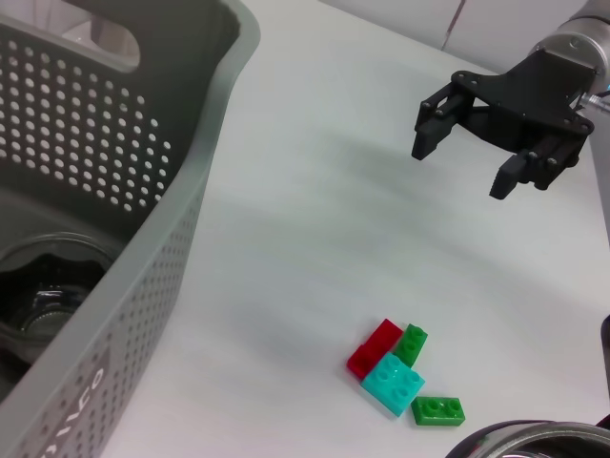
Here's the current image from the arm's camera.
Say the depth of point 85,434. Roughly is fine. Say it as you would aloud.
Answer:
Twenty-four centimetres
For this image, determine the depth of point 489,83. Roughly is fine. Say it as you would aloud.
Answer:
Thirty-nine centimetres
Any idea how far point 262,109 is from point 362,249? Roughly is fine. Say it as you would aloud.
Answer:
Twenty centimetres
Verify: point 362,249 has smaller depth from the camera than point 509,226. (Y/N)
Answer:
Y
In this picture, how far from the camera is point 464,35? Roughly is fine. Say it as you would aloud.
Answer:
Eighty-two centimetres
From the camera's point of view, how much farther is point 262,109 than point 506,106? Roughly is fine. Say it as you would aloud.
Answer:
Twenty-two centimetres
